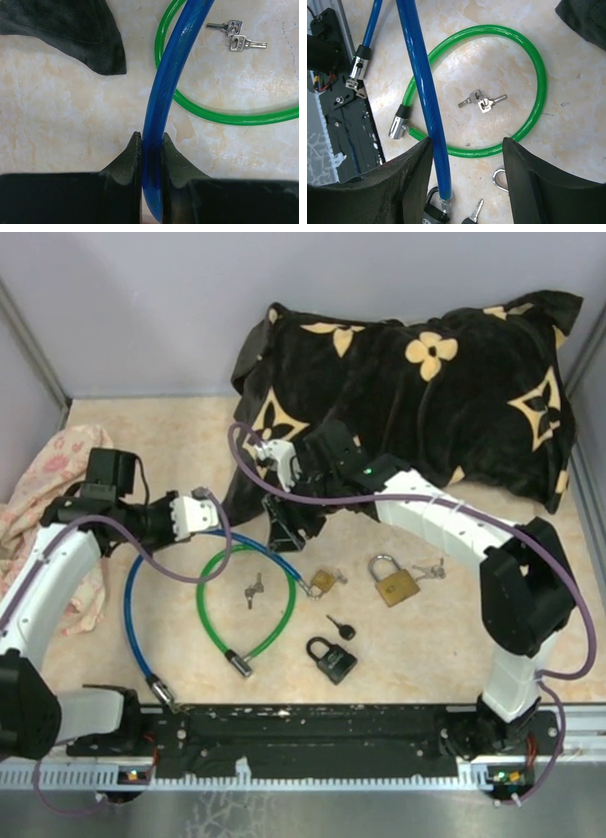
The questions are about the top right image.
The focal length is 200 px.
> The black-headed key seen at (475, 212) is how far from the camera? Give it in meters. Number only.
0.294
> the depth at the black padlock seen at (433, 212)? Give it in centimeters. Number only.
31.0
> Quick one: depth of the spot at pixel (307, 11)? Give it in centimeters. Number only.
46.6
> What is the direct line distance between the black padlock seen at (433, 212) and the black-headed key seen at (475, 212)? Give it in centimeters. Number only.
6.5
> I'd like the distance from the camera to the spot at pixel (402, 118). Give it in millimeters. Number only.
334
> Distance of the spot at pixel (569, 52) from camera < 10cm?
No.
